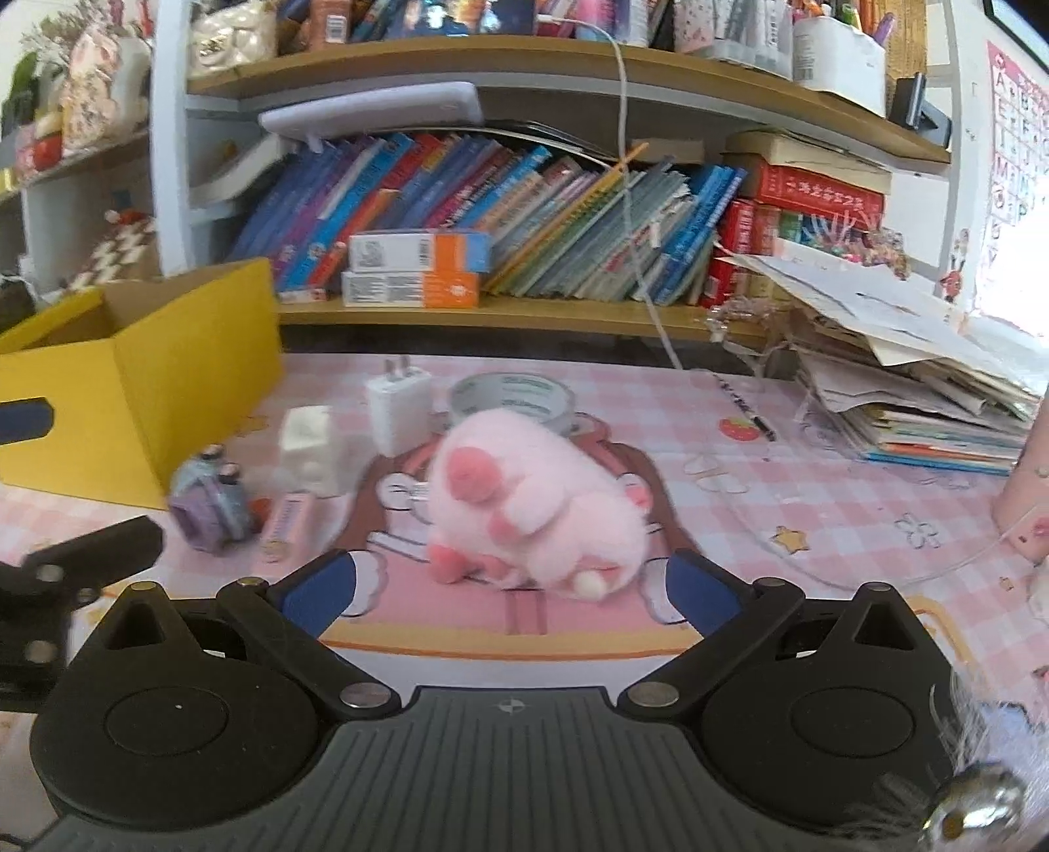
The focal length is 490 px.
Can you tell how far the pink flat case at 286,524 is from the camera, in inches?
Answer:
9.6
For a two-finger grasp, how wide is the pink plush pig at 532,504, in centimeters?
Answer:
10.3
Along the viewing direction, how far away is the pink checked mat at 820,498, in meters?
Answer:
0.302
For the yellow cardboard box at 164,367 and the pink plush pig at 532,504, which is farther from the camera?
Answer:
yellow cardboard box
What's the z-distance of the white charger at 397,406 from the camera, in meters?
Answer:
0.318
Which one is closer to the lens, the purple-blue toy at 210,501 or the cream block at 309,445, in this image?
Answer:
purple-blue toy
